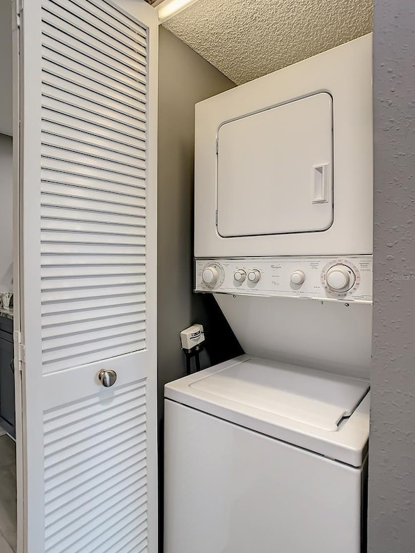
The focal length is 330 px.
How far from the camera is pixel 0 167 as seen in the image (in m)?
3.16

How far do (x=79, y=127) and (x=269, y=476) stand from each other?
148 cm

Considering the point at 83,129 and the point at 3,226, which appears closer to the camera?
the point at 83,129

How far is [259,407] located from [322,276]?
58 cm

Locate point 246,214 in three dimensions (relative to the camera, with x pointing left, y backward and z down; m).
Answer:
(-0.18, -1.53, -0.29)

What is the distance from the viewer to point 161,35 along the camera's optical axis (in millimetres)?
1697

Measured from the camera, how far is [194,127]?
1.88 m

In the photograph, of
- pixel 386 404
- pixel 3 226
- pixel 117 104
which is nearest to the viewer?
pixel 386 404

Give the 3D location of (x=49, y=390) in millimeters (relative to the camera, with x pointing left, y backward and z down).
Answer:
(568, -1168, 408)

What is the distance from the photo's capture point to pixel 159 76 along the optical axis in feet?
5.59

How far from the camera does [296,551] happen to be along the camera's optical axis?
1.14 metres

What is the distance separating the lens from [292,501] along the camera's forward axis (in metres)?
1.14

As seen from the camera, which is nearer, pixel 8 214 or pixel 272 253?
pixel 272 253

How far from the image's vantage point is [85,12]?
125cm

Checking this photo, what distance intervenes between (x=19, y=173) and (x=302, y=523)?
153cm

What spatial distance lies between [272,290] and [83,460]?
1.04 metres

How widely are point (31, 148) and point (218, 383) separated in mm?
1245

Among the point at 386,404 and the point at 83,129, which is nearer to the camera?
the point at 386,404

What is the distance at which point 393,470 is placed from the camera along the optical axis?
85cm

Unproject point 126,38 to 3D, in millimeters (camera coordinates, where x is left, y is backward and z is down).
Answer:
(347, -1398, -1016)

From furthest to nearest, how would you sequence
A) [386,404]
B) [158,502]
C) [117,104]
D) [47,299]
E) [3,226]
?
[3,226] → [158,502] → [117,104] → [47,299] → [386,404]

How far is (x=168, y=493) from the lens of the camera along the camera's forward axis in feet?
5.13

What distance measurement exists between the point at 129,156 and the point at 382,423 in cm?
135
